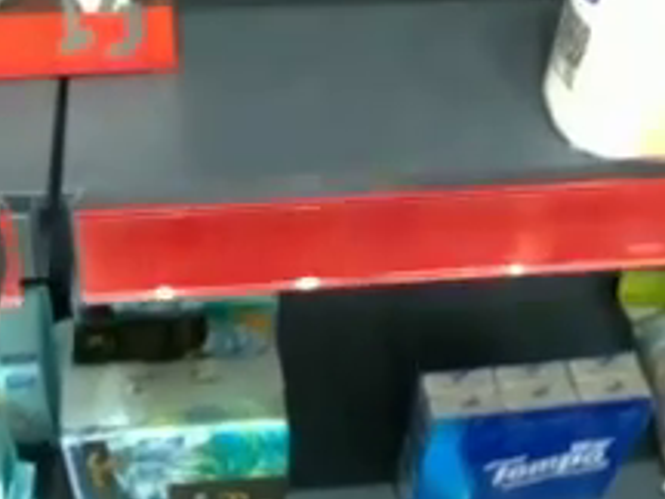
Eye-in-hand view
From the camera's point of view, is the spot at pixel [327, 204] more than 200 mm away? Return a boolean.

True

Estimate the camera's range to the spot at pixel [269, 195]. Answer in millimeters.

414

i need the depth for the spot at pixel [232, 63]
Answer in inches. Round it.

19

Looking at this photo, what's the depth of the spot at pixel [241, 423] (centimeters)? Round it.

58

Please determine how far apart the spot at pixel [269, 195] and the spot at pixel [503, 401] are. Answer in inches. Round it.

13

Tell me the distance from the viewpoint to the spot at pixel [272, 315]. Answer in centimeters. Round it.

64

